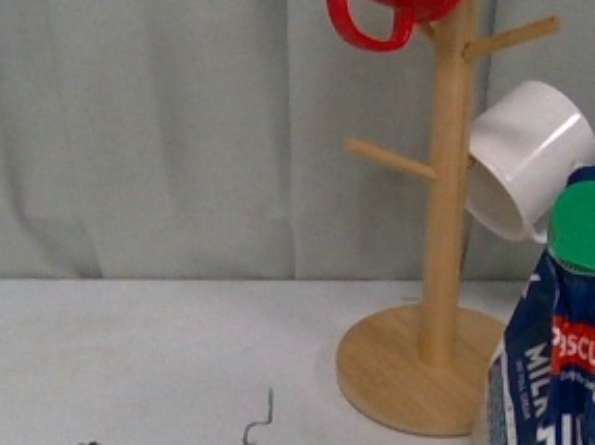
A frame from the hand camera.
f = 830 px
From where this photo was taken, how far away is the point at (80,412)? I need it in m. Approximately 0.501 metres.
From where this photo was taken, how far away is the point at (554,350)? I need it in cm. 27.9 centimetres or so.
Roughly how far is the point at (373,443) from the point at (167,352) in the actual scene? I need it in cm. Roughly 15.9 centimetres in a straight line.
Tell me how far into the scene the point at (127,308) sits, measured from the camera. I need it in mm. About 598 millimetres from the camera.
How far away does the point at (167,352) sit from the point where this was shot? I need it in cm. Somewhere near 55.0 centimetres.
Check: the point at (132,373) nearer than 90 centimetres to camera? yes
